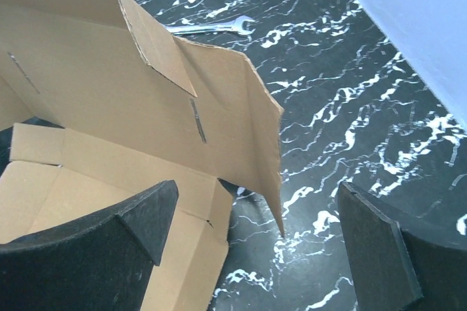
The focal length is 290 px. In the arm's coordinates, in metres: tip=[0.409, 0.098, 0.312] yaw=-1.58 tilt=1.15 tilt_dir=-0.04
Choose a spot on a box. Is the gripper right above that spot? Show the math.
Box: at (162, 105)
Where the gripper would land: (250, 219)
Offset right in the image ≈ -0.091 m
Offset up in the image ≈ 0.102 m
Image right, in the arm's axes = (cos(yaw), sin(yaw)) = (cos(-1.58), sin(-1.58)) = (-0.009, -1.000)
Image up, in the arm's axes = (-sin(yaw), cos(yaw)) = (1.000, -0.009)
Move = offset right * image right + offset up * image up = -0.091 * (-0.009, -1.000) + 0.102 * (1.000, -0.009) = (0.103, 0.090) m
Goal = tip + move = (0.409, 0.098) + (0.103, 0.090) = (0.512, 0.188) m
Distance to move = sqrt(0.103^2 + 0.090^2) = 0.137 m
Lined up (within 0.02 m)? 0.137 >= 0.02, so no
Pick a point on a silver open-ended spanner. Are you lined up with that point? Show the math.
Silver open-ended spanner: at (233, 26)
Where the gripper would land: (250, 219)
Offset right in the image ≈ -0.034 m
Offset up in the image ≈ 0.325 m
Image right, in the arm's axes = (cos(yaw), sin(yaw)) = (cos(-1.58), sin(-1.58)) = (-0.009, -1.000)
Image up, in the arm's axes = (-sin(yaw), cos(yaw)) = (1.000, -0.009)
Move = offset right * image right + offset up * image up = -0.034 * (-0.009, -1.000) + 0.325 * (1.000, -0.009) = (0.325, 0.031) m
Goal = tip + move = (0.409, 0.098) + (0.325, 0.031) = (0.734, 0.129) m
Distance to move = sqrt(0.325^2 + 0.031^2) = 0.326 m
Lined up (within 0.02 m)? 0.326 >= 0.02, so no
